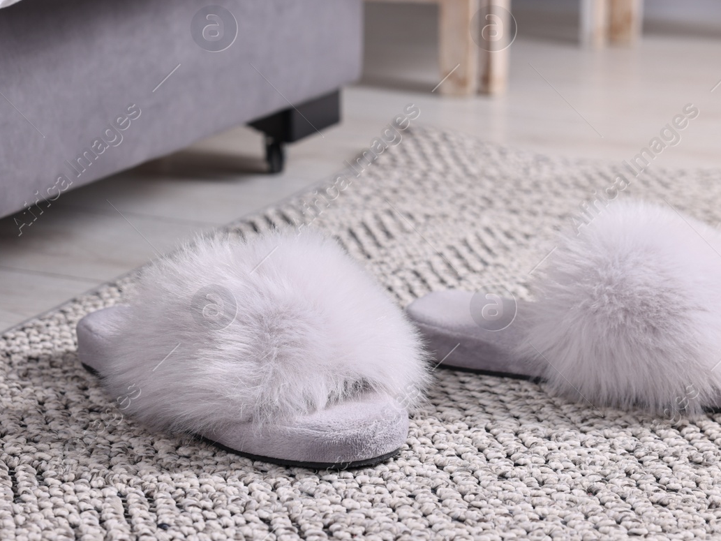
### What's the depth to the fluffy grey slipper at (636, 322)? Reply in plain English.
Relative to the camera, the fluffy grey slipper at (636, 322) sits at a depth of 106.6 cm.

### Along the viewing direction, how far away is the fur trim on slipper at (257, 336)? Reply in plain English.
The fur trim on slipper at (257, 336) appears at a camera distance of 101.8 cm.

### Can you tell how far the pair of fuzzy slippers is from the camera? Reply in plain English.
Along the camera's viewing axis, the pair of fuzzy slippers is 103.5 cm out.

